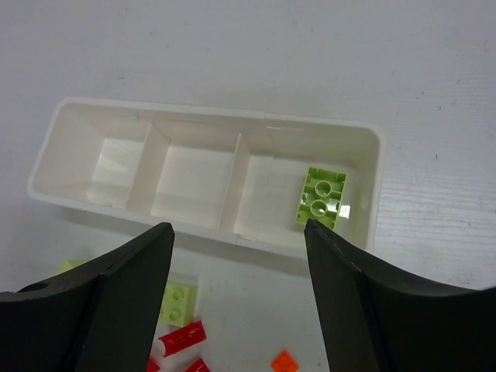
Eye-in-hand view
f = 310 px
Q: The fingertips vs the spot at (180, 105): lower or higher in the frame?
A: lower
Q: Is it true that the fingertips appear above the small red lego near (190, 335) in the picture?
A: yes
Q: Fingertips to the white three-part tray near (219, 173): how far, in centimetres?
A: 14.3 cm
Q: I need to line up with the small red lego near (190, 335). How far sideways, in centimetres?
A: 4.4 cm left
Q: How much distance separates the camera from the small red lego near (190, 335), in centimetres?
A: 25.0 cm
